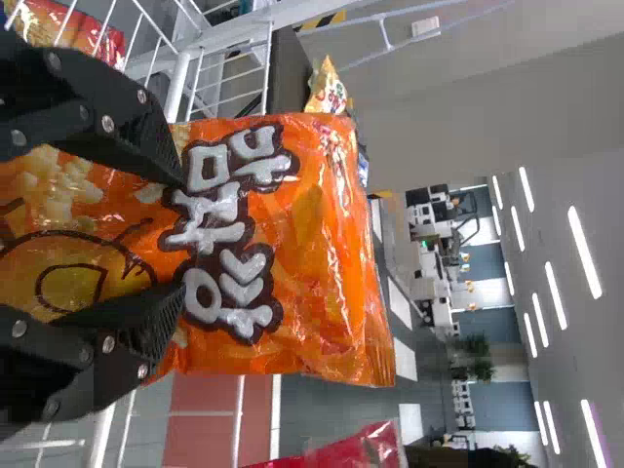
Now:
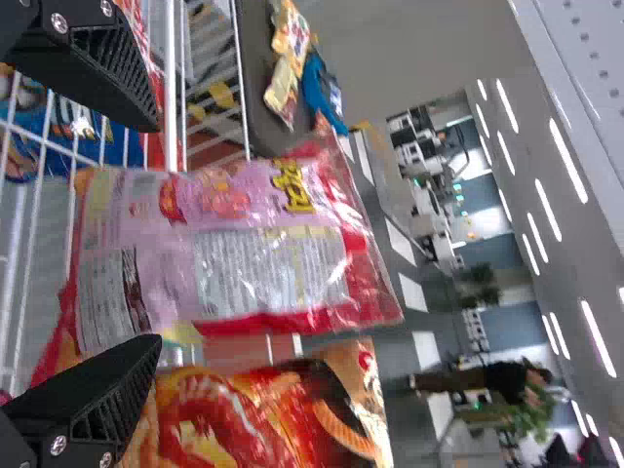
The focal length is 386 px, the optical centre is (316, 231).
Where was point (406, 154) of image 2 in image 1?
[418, 214]
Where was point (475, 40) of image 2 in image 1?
[515, 130]
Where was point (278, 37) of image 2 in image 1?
[312, 103]
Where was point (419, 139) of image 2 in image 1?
[433, 201]
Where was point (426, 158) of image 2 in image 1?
[437, 220]
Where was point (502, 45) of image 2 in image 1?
[542, 139]
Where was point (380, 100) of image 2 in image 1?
[406, 172]
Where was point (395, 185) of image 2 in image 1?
[403, 246]
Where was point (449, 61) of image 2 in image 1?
[485, 146]
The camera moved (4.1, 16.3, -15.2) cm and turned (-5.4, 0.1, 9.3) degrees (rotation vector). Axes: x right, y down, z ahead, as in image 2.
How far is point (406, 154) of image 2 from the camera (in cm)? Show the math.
Same point in image 1: (418, 214)
Lens distortion: small
Corrected for the turn = (418, 214) rotated by (5.4, -0.1, -9.3) degrees = (411, 161)
Parallax in y = 161 - 154 = 7 px, too small to triangulate
Depth: about 822.0 cm
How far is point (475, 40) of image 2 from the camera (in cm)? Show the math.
Same point in image 1: (515, 130)
Lens distortion: small
Corrected for the turn = (515, 130) rotated by (5.4, -0.1, -9.3) degrees = (498, 58)
Parallax in x = 498 - 475 = 23 px
Pixels from centre = 498 - 316 = 182 px
Depth = (focal length * move right - pixels from centre * move ahead) / parallax = (386 * 4.1 - 182 * (-15.2)) / 23 = (1582.6 - (-2766.4)) / 23 = 4349 / 23 = 189.1 cm
